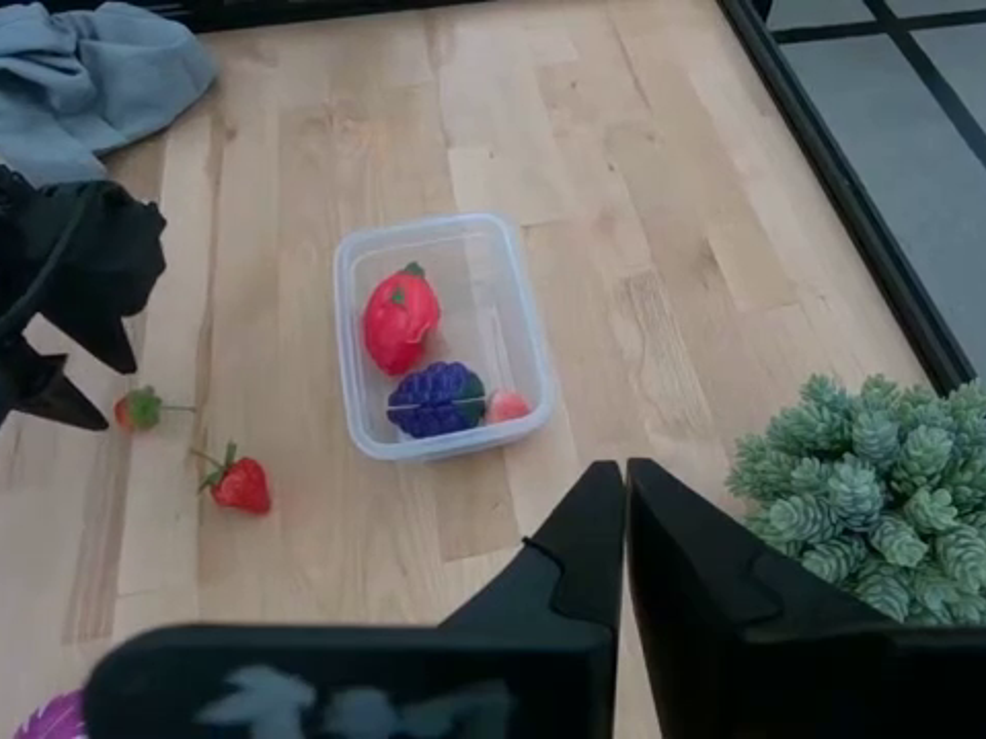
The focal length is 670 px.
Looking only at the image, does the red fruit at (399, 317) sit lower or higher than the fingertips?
higher

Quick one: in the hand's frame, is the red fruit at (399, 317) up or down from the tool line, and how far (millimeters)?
down 60 mm

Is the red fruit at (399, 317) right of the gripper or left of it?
left

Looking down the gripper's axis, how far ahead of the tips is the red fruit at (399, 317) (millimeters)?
315 mm

